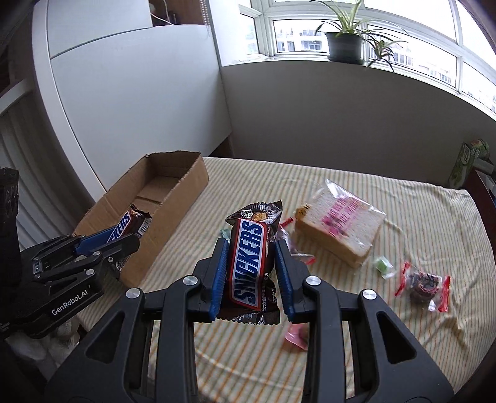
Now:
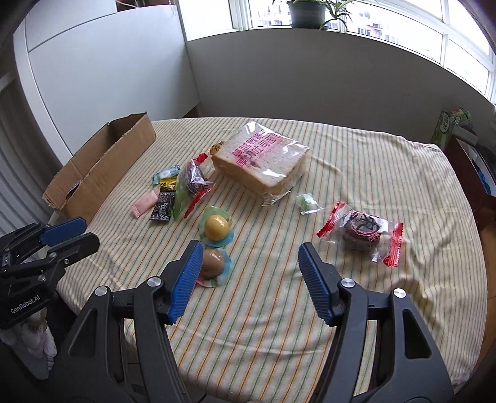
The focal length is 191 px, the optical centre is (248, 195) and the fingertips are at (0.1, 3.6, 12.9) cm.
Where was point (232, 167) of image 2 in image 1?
[320, 234]
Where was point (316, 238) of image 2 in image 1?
[392, 296]
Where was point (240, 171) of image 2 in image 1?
[330, 240]
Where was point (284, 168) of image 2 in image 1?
[368, 236]
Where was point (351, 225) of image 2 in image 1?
[419, 285]
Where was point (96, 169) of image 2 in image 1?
[153, 222]
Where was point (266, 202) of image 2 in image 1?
[357, 271]
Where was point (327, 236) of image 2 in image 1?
[400, 294]
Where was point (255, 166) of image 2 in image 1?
[344, 234]
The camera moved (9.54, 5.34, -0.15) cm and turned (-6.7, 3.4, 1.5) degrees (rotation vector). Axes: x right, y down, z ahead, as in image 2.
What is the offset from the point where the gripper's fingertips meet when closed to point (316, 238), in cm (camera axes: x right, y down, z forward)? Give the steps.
In image 1: (392, 296)
Lens distortion: too large to triangulate
Estimated depth: about 17.9 cm
Right of the camera: about 6.8 cm
Down from the camera: about 4.3 cm
From the fingertips = (right, down, depth) - fingertips = (6.8, 4.3, 17.9) - (0.1, 3.6, 12.9) = (6.7, 0.7, 5.0) cm
Between the fingers? no
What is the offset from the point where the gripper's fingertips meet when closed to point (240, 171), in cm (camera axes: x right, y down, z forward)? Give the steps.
In image 1: (330, 240)
Lens distortion: too large to triangulate
Estimated depth: about 22.0 cm
Right of the camera = (x - centre x) * depth / focal length = (240 - 248) * 22.0 / 191 = -0.9 cm
Down from the camera = (y - centre y) * depth / focal length = (171 - 195) * 22.0 / 191 = -2.8 cm
From the fingertips = (right, down, depth) - fingertips = (-0.9, -2.8, 22.0) - (0.1, 3.6, 12.9) = (-1.0, -6.4, 9.1) cm
Between the fingers? no
